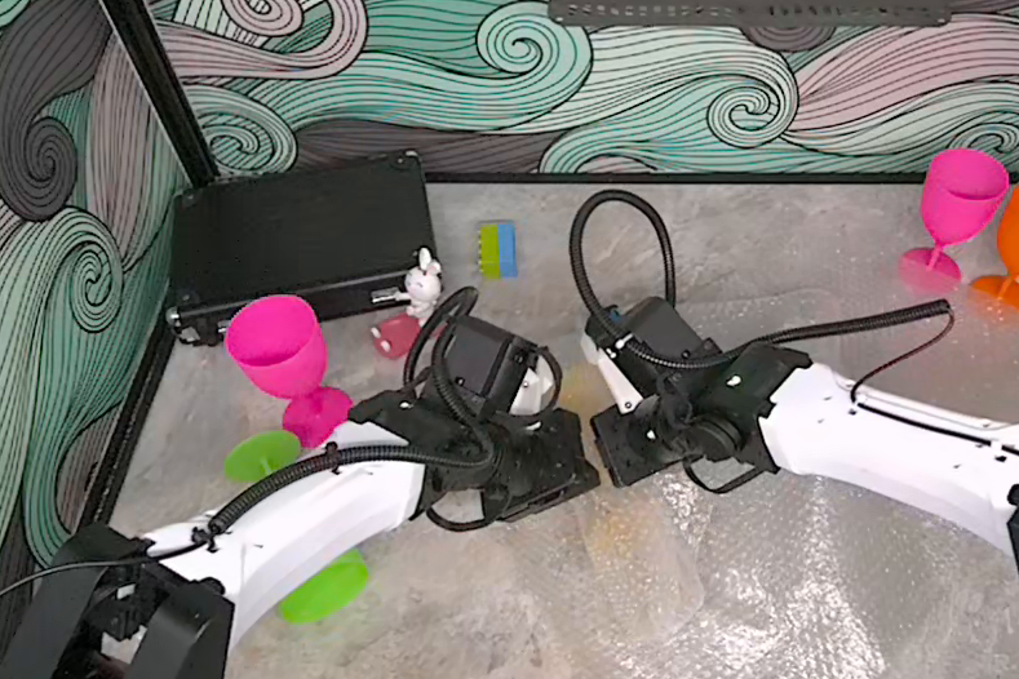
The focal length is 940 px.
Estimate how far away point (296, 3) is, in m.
1.083
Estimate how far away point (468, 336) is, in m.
0.702
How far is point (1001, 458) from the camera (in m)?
0.514
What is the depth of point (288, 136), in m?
1.233
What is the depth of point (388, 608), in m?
0.878
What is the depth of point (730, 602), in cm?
86.8
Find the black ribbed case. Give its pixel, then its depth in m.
(346, 230), 1.197 m
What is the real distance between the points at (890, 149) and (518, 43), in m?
0.507
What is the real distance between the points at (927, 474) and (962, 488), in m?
0.023
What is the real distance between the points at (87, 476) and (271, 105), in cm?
48.4
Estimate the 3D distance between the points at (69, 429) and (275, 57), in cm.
48.2
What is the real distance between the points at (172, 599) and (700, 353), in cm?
38.6
